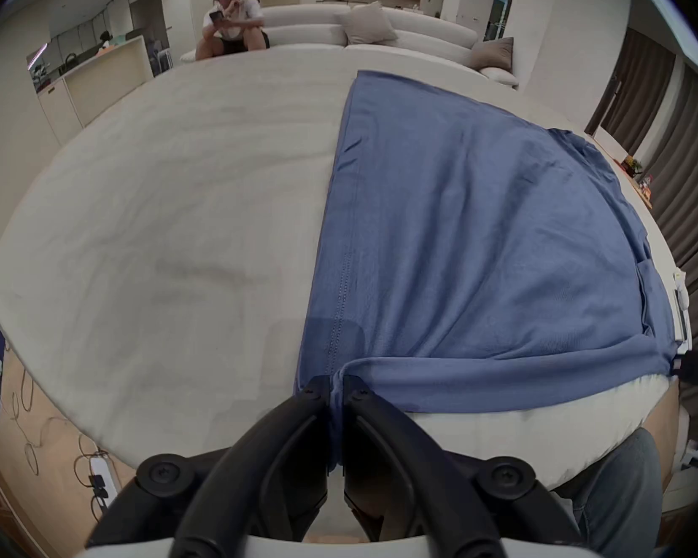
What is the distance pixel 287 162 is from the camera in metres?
0.180

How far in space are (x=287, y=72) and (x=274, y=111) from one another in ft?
0.716

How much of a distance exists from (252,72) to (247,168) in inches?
15.34

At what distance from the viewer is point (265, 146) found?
0.188m

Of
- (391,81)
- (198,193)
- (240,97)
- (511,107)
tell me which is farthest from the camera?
(511,107)

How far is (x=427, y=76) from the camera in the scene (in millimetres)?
399

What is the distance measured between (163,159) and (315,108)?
18.1 centimetres

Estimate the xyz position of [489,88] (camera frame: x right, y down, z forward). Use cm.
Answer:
(41.4, -54.4, 46.7)

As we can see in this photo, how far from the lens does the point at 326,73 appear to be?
325mm

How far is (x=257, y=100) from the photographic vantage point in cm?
24.8

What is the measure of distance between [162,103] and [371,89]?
0.394 m

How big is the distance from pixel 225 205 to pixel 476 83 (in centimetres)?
75.1

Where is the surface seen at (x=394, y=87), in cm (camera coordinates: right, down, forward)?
(7.5, -30.0, 29.3)

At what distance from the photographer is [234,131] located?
202mm

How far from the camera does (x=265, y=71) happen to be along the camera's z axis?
340 millimetres

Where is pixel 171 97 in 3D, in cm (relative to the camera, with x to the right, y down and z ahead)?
(-35.0, -36.4, 29.2)

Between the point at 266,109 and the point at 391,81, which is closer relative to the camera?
the point at 266,109

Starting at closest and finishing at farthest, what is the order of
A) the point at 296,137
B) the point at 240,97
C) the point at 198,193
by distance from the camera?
the point at 198,193 → the point at 296,137 → the point at 240,97

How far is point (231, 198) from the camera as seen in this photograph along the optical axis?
0.163 metres

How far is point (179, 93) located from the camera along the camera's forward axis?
29.9 centimetres

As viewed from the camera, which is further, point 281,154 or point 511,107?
point 511,107

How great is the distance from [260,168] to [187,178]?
6.9cm

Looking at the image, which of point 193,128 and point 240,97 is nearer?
point 193,128
